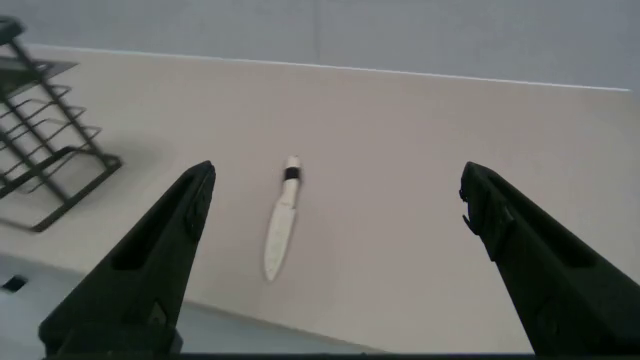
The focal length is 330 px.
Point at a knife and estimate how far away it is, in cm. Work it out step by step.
Position in the image: (282, 225)
Endpoints: (271, 216), (294, 222)
Apparent span = √((294 - 271)² + (222 - 216)²) = 24 px
True span ≈ 3.1 cm
Distance from the camera = focal length · true span / apparent span = 330 · 3.1 / 24 = 42.6 cm
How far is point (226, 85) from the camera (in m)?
0.66
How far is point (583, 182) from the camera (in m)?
0.44
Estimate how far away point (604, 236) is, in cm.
37.9
